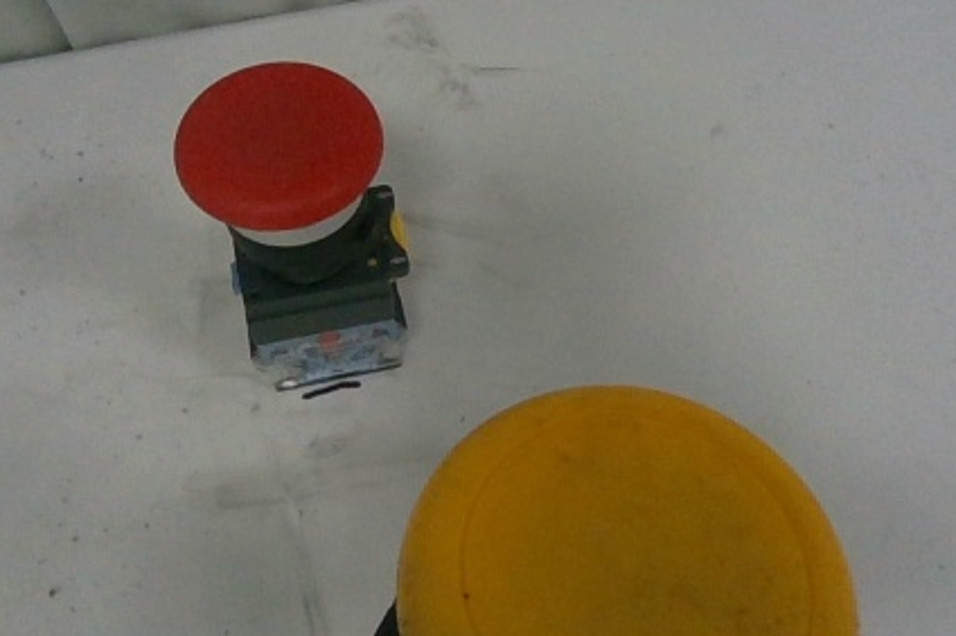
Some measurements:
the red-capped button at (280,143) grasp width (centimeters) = 3.8
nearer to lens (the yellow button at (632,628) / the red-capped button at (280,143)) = yellow button
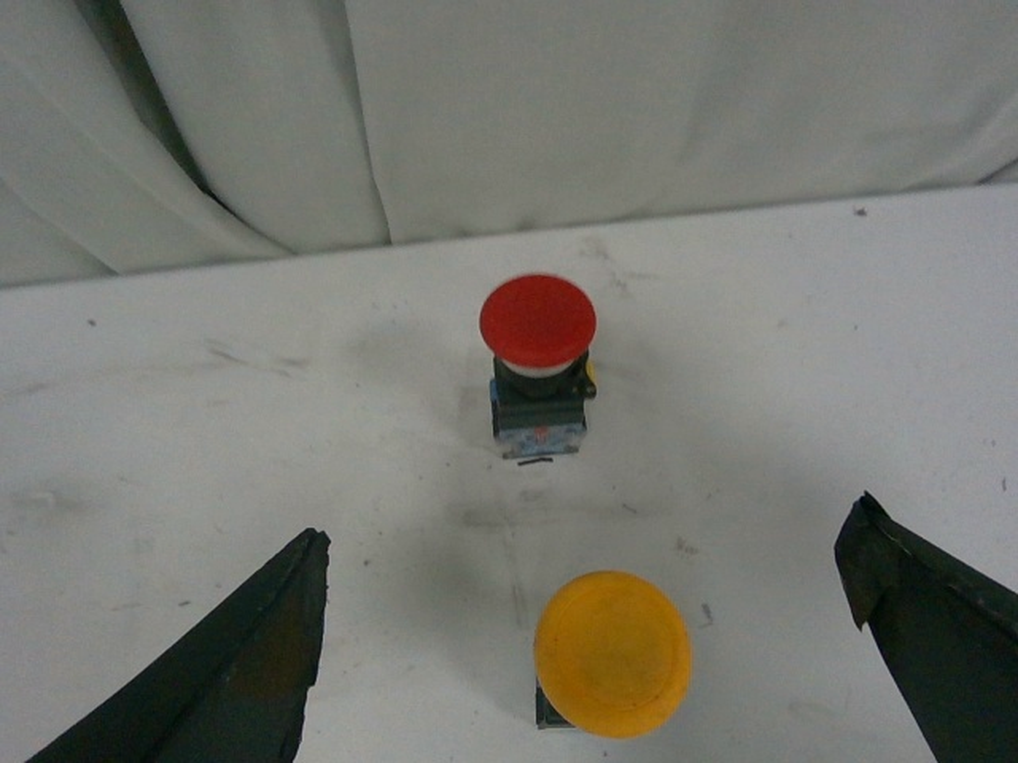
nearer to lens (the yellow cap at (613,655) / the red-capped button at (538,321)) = yellow cap
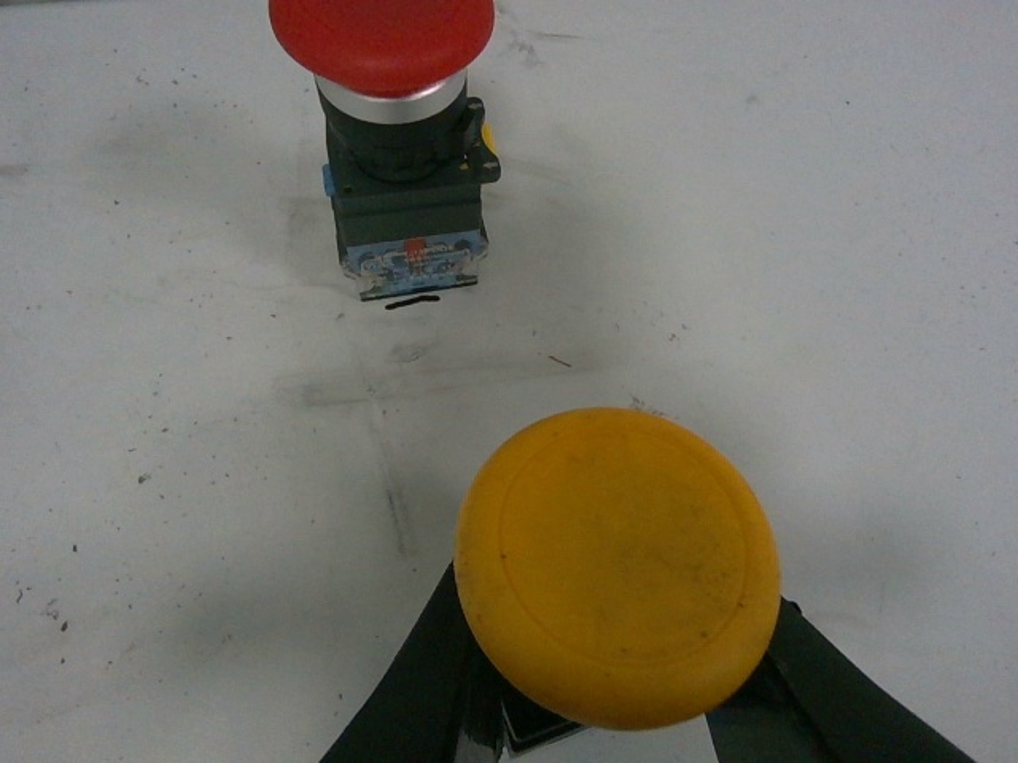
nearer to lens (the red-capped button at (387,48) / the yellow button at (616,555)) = yellow button
